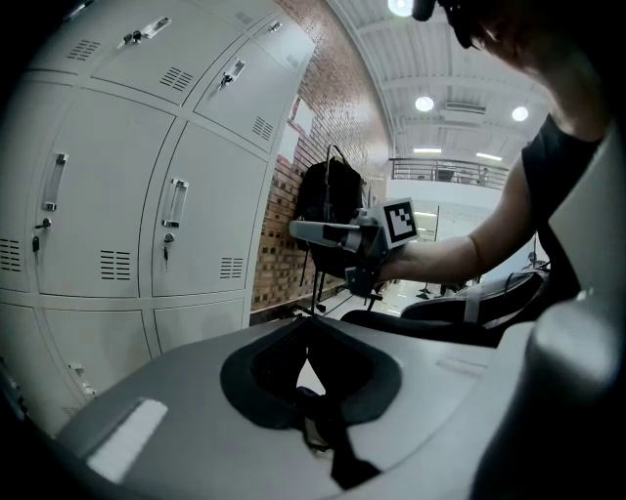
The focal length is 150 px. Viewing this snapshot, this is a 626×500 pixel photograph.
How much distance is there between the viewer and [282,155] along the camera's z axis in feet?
3.152

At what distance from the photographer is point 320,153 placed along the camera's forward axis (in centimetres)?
130.5

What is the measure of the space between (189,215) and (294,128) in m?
1.150

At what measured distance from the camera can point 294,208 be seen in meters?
1.187

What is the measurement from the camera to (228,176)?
337 mm

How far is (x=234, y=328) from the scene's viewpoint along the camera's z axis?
16.39 inches

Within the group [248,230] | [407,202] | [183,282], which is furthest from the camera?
[248,230]

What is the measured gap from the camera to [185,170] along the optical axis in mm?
248

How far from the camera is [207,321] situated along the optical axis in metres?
0.341

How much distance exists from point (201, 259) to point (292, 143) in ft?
3.637

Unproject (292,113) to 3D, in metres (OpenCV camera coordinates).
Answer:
(-0.162, -1.084, 0.930)

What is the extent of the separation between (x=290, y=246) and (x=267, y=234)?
0.270 meters

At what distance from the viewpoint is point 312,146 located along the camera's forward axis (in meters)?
1.197

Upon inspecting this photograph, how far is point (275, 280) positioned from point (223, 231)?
0.857 meters

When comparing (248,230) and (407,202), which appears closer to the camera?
(407,202)

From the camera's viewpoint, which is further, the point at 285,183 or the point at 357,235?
the point at 285,183

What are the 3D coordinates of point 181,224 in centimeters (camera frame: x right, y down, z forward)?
(-29.8, -5.6, 26.6)

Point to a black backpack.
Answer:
(328, 196)
